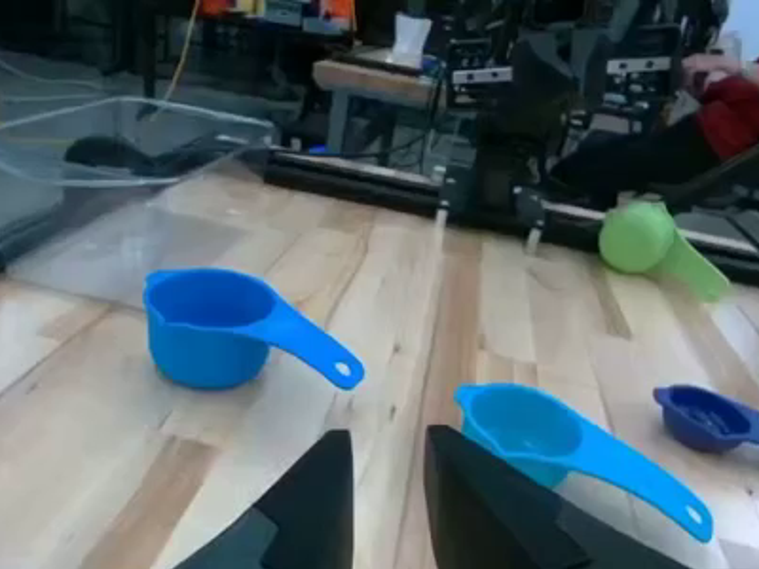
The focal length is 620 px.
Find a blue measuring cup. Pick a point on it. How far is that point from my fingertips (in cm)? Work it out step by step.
Where the fingertips would meet: pixel (387, 455), depth ~ 11.0 cm
Blue measuring cup: pixel (207, 348), depth ~ 35.0 cm
Ahead = object depth - fingertip depth = 35.0 - 11.0 = 24.0 cm
Right of the fingertips ~ -8.0 cm
Down from the fingertips ~ -1.9 cm
Total distance = sqrt(ahead**2 + right**2 + down**2) = sqrt(24.0**2 + (-8.0)**2 + (-1.9)**2) = 25.4 cm
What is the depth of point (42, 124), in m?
0.486
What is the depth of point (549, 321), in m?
0.521
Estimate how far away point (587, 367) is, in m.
0.460
